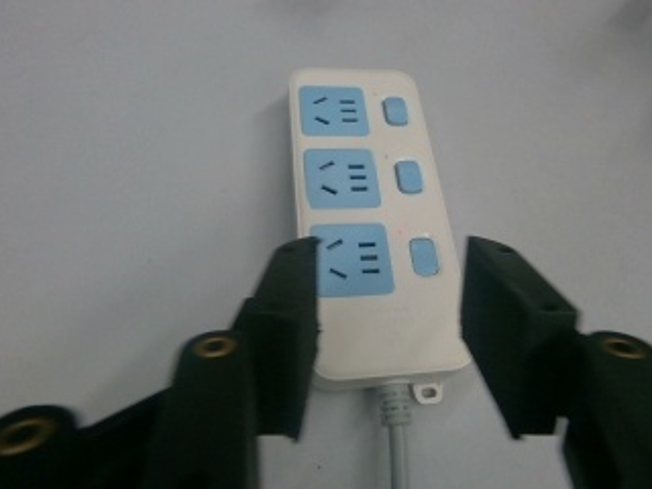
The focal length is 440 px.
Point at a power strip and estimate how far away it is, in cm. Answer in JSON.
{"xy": [369, 192], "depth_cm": 21.1}
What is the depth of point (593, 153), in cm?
28.0
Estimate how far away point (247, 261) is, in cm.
21.8
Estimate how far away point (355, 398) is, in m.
0.195
